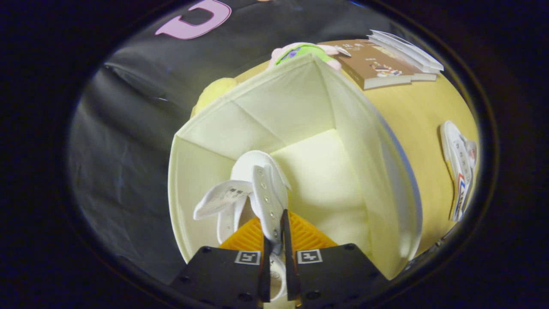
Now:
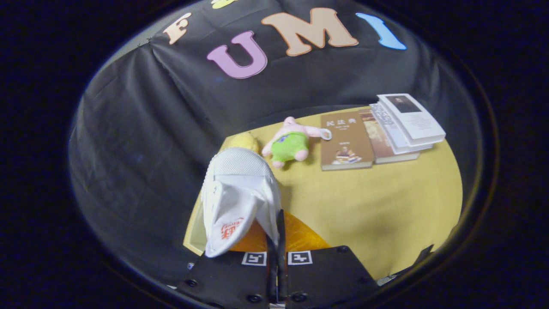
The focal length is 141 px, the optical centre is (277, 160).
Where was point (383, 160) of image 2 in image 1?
[415, 77]
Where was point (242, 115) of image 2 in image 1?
[206, 75]
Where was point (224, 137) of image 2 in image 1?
[190, 111]
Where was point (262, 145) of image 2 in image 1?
hidden
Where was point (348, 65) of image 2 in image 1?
out of view
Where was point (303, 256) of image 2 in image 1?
on the gripper
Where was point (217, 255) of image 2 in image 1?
on the gripper
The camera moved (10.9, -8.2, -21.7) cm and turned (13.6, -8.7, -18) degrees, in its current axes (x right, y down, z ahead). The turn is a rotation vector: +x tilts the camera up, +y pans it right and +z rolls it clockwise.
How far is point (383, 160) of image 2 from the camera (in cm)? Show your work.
Same point in image 1: (415, 77)
Lens distortion: too large to triangulate
Depth: about 33.2 cm
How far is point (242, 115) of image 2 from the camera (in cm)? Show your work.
Same point in image 1: (206, 75)
Lens distortion: too large to triangulate
Depth: about 87.7 cm
